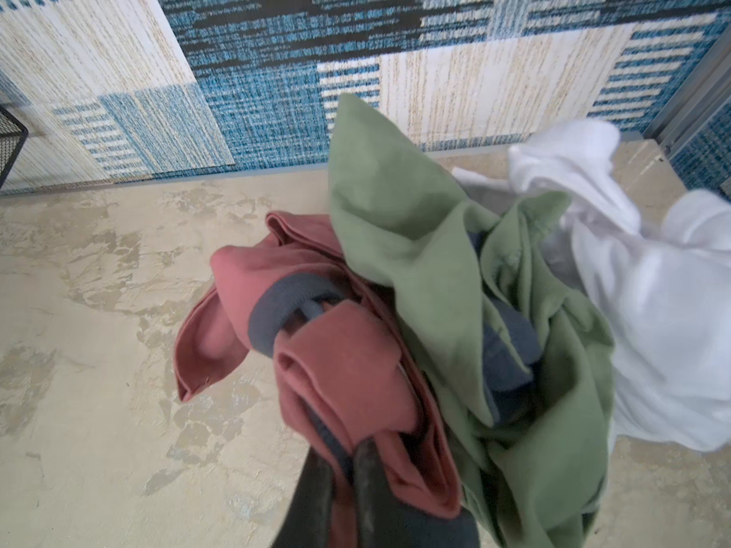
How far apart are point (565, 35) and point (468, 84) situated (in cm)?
9.5

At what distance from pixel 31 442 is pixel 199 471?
177 millimetres

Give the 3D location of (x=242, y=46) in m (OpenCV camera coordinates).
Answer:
(-0.132, -0.227, 0.315)

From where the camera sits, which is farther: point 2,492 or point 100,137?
point 100,137

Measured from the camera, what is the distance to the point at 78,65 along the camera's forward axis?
314mm

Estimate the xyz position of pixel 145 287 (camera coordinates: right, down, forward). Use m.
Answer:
(-0.258, 0.015, 0.339)

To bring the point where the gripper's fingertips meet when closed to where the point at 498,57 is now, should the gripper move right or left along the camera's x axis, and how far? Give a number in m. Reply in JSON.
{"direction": "right", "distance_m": 0.152}

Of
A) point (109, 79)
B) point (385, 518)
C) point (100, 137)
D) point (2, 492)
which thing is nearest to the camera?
point (385, 518)

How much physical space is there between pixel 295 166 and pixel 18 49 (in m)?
0.312

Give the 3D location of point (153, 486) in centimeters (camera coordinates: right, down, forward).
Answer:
(-18.3, 17.1, 25.2)

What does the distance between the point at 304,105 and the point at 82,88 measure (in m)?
0.261

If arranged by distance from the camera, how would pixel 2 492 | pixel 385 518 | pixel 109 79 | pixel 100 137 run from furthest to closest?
pixel 100 137 > pixel 109 79 > pixel 2 492 > pixel 385 518

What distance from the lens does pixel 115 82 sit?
1.088 feet

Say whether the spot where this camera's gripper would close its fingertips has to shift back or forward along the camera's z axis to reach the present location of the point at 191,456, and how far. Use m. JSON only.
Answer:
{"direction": "forward", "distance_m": 0.166}

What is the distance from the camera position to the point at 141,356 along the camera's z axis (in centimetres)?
30.3

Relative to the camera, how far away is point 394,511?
64mm

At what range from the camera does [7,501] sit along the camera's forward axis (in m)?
0.249

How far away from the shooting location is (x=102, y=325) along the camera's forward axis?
320mm

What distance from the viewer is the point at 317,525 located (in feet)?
0.200

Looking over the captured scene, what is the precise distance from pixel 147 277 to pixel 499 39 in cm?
46.1

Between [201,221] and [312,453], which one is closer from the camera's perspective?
[312,453]

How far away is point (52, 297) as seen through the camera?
1.112ft

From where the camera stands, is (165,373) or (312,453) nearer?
(312,453)

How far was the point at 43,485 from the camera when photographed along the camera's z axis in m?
0.254

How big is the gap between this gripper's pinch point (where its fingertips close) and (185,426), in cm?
25.1

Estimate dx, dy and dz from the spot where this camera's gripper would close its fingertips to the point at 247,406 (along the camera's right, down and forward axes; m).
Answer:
(-0.101, 0.065, 0.183)

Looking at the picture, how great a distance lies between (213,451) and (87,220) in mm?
351
